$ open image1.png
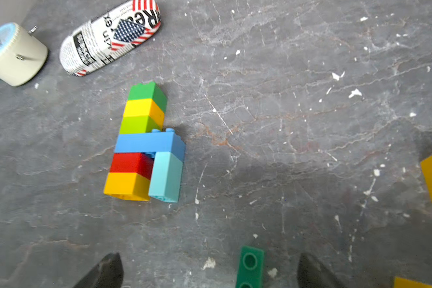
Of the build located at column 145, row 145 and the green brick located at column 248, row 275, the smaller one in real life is the green brick.
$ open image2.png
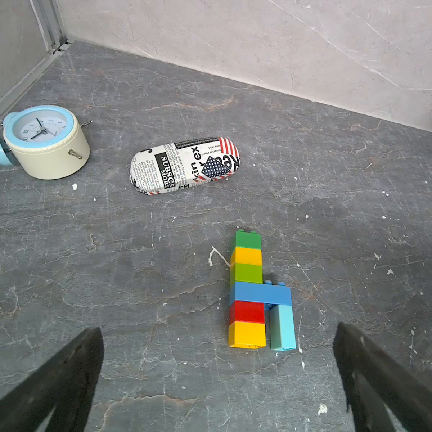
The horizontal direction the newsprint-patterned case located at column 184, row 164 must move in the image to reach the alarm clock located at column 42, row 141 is left.
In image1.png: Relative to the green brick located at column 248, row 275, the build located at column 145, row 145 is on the left in the image.
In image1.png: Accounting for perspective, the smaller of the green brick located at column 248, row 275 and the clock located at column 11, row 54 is the green brick.
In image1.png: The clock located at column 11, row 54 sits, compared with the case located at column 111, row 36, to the left in the photo.
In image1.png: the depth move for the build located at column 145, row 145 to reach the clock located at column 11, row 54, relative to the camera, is farther
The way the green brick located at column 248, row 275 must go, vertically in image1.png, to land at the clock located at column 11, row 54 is up.
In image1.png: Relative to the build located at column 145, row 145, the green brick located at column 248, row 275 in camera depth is closer.
